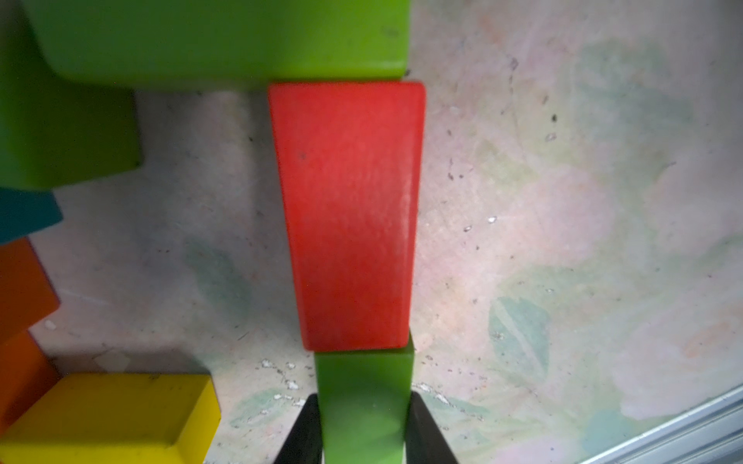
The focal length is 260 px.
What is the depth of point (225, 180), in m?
0.076
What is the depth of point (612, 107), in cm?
7.4
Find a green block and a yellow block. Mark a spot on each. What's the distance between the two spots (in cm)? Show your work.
Green block: pixel (362, 379), depth ≈ 7.4 cm
Yellow block: pixel (104, 418), depth ≈ 9.2 cm
Gap in the image plane ≈ 9.4 cm
Depth gap = 9.2 - 7.4 = 1.8 cm
Total distance = √(gap in the image plane² + depth gap²) = √(9.4² + 1.8²) = 9.6 cm
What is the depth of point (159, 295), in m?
0.091
